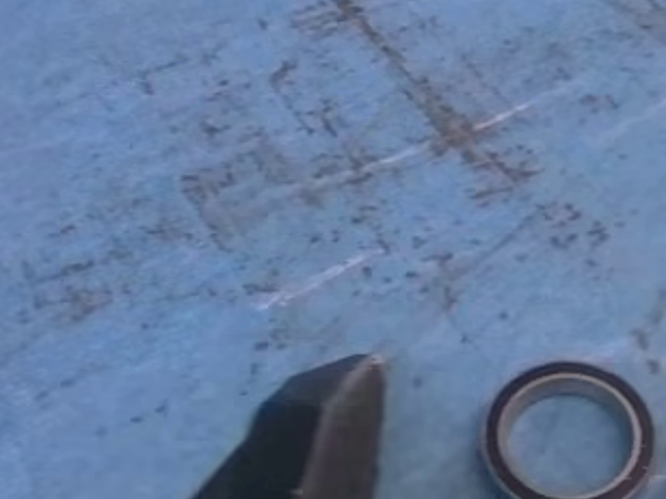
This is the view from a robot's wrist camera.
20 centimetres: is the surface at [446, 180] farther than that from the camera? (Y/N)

N

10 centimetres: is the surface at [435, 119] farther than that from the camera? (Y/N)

Y

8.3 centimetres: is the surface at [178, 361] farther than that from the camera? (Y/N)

Y

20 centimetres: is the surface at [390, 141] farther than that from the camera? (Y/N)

N

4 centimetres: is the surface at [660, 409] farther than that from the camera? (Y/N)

Y

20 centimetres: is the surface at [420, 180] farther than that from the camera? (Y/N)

N

